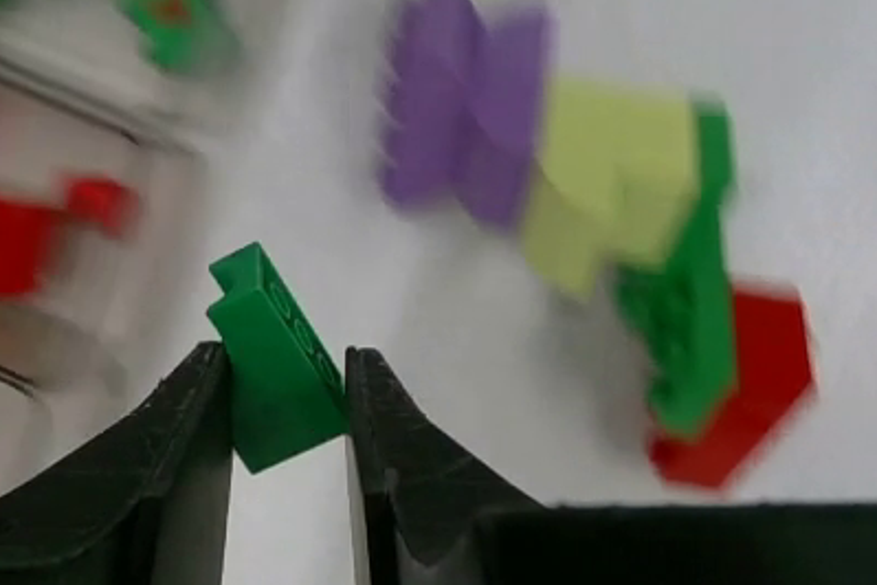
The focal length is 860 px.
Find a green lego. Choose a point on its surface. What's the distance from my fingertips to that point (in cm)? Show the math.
Where the fingertips would meet: pixel (286, 363), depth ≈ 14.9 cm
Green lego: pixel (286, 412), depth ≈ 14.9 cm
Forward = object depth - fingertip depth = 14.9 - 14.9 = 0.0 cm
Right of the fingertips ≈ 0.0 cm
Down from the fingertips ≈ 0.8 cm
Total distance = sqrt(forward^2 + right^2 + down^2) = sqrt(0.0^2 + 0.0^2 + 0.8^2) = 0.8 cm
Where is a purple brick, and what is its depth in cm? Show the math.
Pixel: (513, 69)
Opposite edges: (488, 225), (520, 9)
Apparent size = sqrt((520 - 488)^2 + (225 - 9)^2) = 218 px
Real size ≈ 6.3 cm
Depth = focal length * real size / apparent size = 860 * 6.3 / 218 = 24.9 cm
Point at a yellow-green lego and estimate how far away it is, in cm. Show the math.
Pixel: (614, 192)
Opposite edges: (537, 178), (690, 209)
Apparent size = sqrt((690 - 537)^2 + (209 - 178)^2) = 156 px
Real size ≈ 4.0 cm
Depth = focal length * real size / apparent size = 860 * 4.0 / 156 = 22.1 cm
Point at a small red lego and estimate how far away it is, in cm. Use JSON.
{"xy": [770, 322], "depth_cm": 22.2}
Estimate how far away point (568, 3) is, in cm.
26.9
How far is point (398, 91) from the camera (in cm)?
22.9
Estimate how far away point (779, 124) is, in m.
0.264
